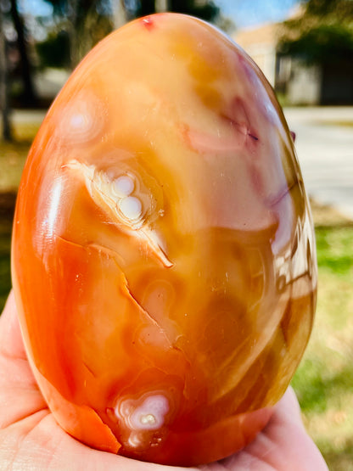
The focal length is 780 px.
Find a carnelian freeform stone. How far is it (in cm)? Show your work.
Position in the image: (165, 248)
Opposite edges: (162, 462), (165, 14)
Span in pixels = √((165 - 162)² + (462 - 14)²) = 448 px
True span ≈ 12.3 cm
Distance = focal length × true span / span in pixels = 780 × 12.3 / 448 = 21.4 cm
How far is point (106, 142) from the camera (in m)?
0.213
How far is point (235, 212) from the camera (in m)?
0.212
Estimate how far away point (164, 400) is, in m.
0.213
